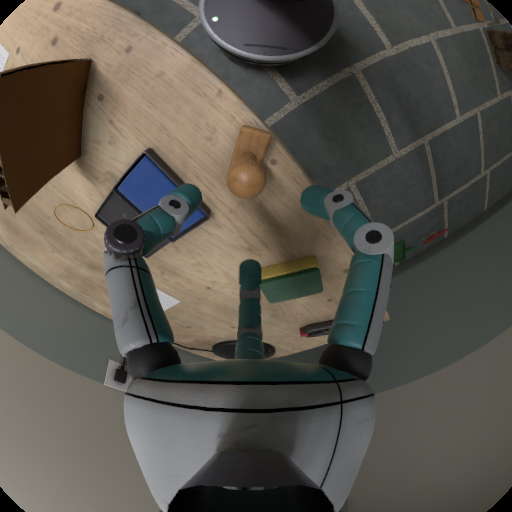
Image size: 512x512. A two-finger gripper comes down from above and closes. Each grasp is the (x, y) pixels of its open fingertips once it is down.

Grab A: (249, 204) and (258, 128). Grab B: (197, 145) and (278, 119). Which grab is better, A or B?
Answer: A

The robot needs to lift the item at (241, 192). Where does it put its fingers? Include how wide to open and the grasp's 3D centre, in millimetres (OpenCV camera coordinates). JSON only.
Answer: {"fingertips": [[216, 168], [277, 171]], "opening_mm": 51, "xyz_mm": [-8, -72, 163]}

